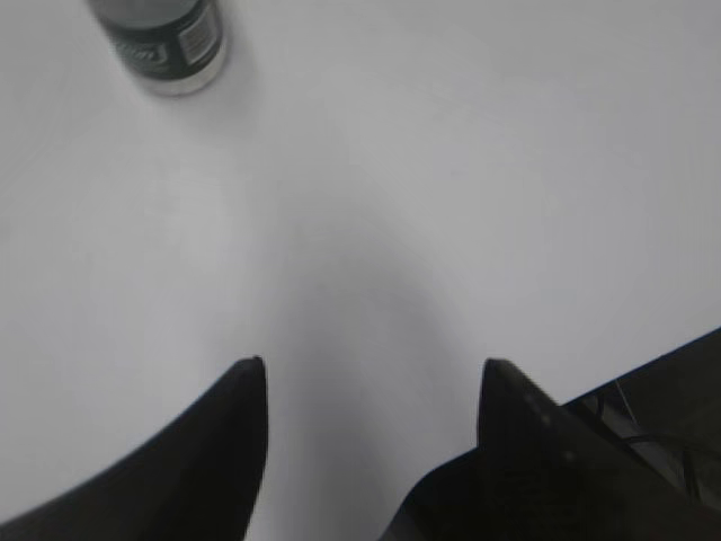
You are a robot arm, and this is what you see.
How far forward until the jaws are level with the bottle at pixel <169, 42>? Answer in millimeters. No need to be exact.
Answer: 169 mm
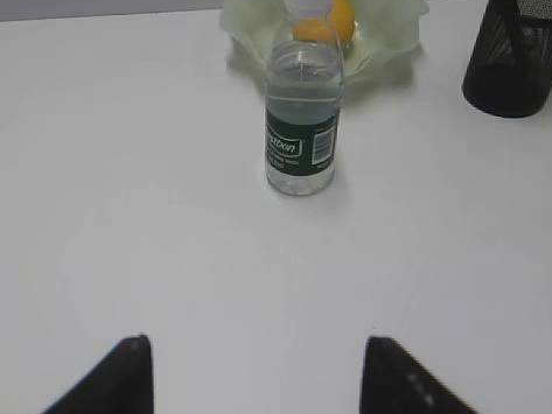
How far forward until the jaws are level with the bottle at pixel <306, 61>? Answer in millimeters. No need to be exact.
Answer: 316 mm
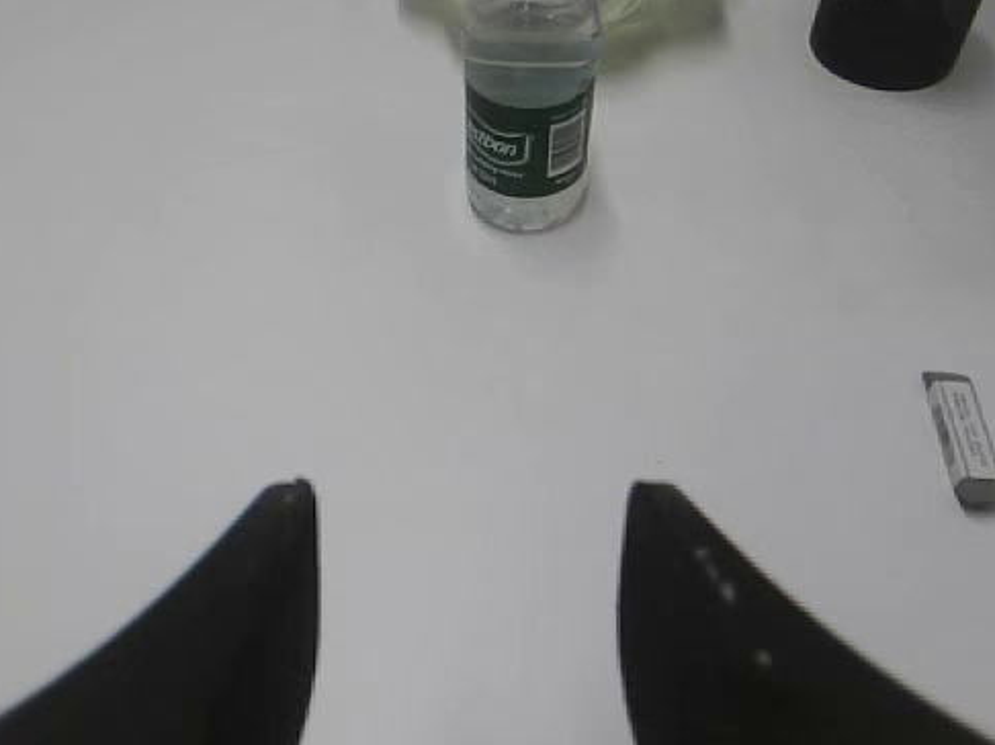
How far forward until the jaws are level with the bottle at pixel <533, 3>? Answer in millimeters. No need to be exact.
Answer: 315 mm
